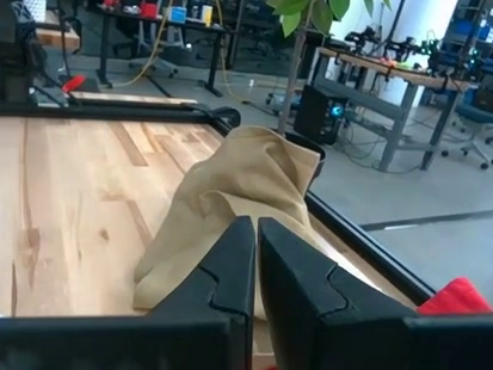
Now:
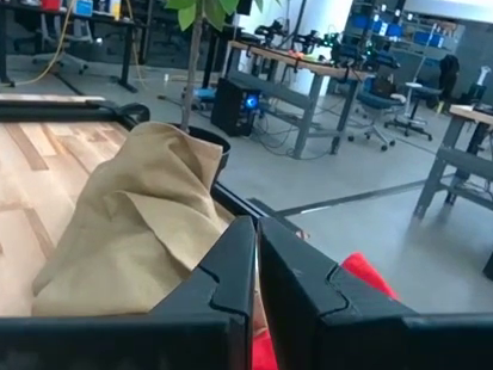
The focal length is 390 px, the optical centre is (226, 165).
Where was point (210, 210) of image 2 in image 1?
[304, 217]
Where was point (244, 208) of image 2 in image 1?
[336, 219]
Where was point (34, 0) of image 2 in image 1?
[134, 9]
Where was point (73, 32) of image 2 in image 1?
[166, 38]
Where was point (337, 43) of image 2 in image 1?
[436, 50]
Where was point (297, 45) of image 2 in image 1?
[390, 53]
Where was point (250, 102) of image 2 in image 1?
[335, 110]
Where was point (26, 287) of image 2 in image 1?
[129, 273]
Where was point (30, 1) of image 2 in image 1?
[131, 10]
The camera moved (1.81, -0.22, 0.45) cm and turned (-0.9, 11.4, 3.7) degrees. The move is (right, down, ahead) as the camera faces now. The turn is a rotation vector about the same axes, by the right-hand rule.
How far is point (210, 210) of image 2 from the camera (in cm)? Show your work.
Match in image 1: (304, 217)
Lens distortion: small
Corrected for the turn = (304, 217) rotated by (0.9, -11.4, -3.7) degrees = (228, 207)
Disparity in x = 228 − 210 = 18 px
Pixels from centre = 228 − 226 = 2 px
Depth = (focal length × move right − pixels from centre × move ahead) ÷ disparity = (390 × 1.81 − 2 × 0.45) ÷ 18 = (705.9 − 0.9) ÷ 18 = 705 ÷ 18 = 39.2 cm
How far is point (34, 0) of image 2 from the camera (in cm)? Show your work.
Match in image 1: (134, 9)
Lens distortion: small
Corrected for the turn = (134, 9) rotated by (0.9, -11.4, -3.7) degrees = (35, -1)
Disparity in x = 35 − 34 = 1 px, too small to triangulate
Depth ≈ 377.1 cm
